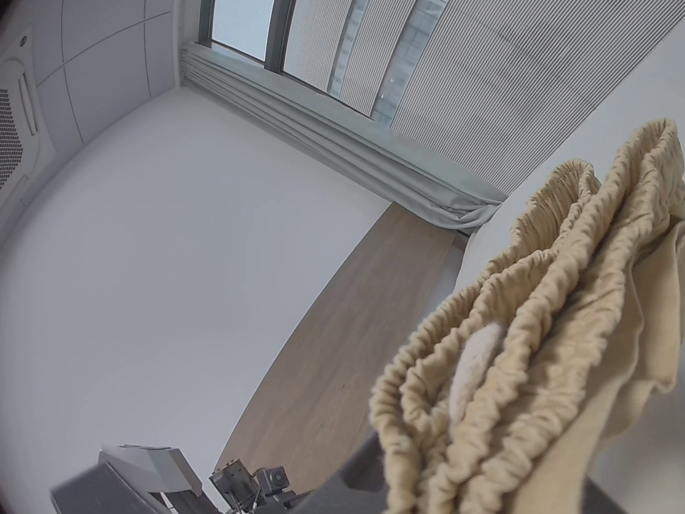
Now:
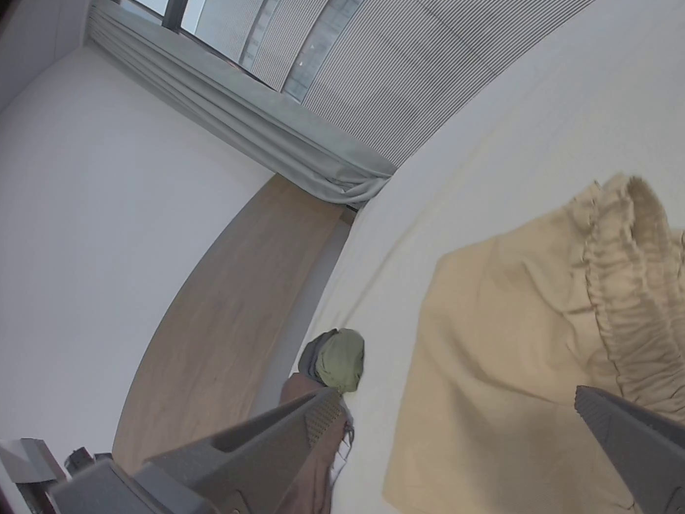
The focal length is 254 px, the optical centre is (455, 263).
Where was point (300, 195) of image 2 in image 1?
[416, 222]
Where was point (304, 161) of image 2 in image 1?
[420, 191]
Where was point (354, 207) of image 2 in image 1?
[466, 233]
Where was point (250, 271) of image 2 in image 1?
[376, 291]
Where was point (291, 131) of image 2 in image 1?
[407, 164]
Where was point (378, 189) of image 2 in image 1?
[489, 215]
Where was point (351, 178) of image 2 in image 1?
[464, 206]
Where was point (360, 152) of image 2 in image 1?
[471, 181]
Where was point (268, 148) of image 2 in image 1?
[385, 180]
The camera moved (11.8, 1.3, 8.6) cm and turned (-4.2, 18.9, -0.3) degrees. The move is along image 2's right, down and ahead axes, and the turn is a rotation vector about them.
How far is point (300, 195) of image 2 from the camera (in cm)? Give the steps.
Same point in image 1: (416, 222)
Lens distortion: too large to triangulate
Depth: about 108.5 cm
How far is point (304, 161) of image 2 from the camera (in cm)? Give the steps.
Same point in image 1: (420, 191)
Lens distortion: too large to triangulate
Depth: about 99.9 cm
